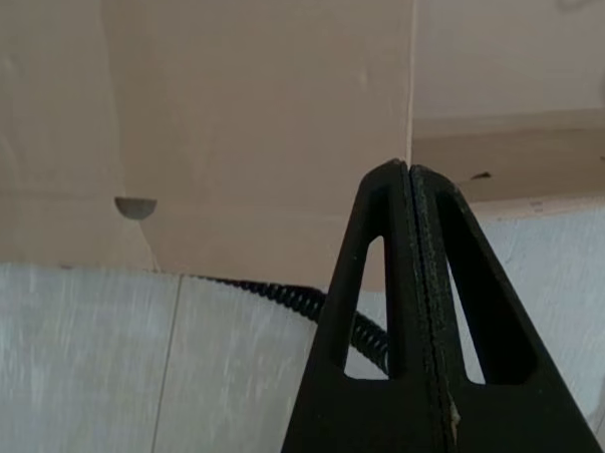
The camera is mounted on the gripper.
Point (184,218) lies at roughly 377 mm from the camera.
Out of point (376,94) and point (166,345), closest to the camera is point (376,94).
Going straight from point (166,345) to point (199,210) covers 169 mm.
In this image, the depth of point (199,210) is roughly 374 mm.
